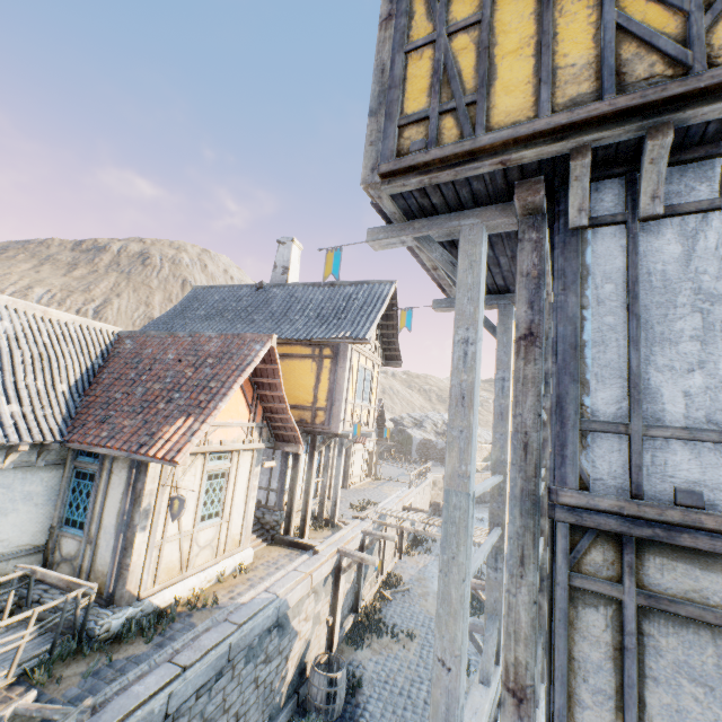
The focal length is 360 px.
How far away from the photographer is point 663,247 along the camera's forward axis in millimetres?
2959

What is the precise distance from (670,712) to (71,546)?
9.78 metres

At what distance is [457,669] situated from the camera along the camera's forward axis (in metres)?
3.27

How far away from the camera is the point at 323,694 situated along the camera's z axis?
9320mm

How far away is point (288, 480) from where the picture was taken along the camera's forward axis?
13117 millimetres

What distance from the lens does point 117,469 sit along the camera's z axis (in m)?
7.56

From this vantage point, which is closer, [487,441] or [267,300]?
[267,300]

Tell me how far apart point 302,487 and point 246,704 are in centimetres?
687

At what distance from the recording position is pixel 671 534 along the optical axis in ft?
8.45

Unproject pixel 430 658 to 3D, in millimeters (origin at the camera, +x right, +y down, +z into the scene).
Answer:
(2363, 10126, 12297)

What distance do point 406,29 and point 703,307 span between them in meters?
4.02

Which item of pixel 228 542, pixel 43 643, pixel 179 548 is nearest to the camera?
pixel 43 643

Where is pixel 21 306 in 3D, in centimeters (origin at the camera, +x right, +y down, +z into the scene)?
(-830, -134, 884)

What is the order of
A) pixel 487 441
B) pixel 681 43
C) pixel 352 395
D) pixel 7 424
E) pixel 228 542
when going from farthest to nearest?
pixel 487 441
pixel 352 395
pixel 228 542
pixel 7 424
pixel 681 43

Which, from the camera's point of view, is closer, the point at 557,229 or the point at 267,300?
the point at 557,229

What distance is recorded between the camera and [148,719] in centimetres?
523

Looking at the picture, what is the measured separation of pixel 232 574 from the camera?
9.51 m

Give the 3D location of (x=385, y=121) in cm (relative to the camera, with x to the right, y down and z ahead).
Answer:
(26, -254, 382)

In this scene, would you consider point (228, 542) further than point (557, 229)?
Yes

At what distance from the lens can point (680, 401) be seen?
2727 millimetres

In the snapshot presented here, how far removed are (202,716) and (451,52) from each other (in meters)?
10.5

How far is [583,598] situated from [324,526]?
13.2 metres

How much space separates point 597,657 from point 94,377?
443 inches
